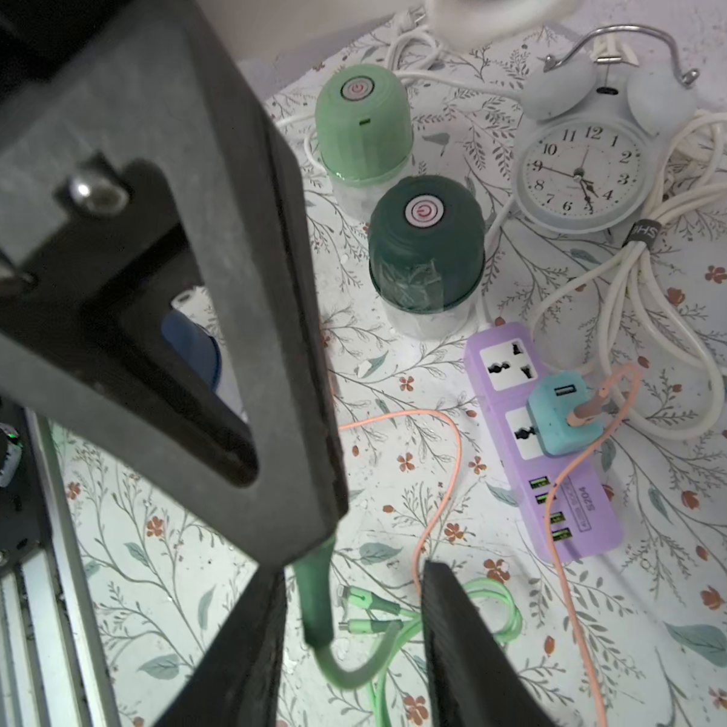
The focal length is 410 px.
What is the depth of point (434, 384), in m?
0.35
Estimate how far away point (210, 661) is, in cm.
6.6
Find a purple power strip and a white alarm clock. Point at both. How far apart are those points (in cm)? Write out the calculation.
Purple power strip: pixel (504, 372), depth ≈ 30.8 cm
White alarm clock: pixel (606, 112), depth ≈ 28.4 cm
Offset in the image plane ≈ 18.2 cm
Depth offset = 30.8 − 28.4 = 2.4 cm
Distance = √(offset in the image plane² + depth offset²) = √(18.2² + 2.4²) = 18.4 cm
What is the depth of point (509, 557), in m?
0.29
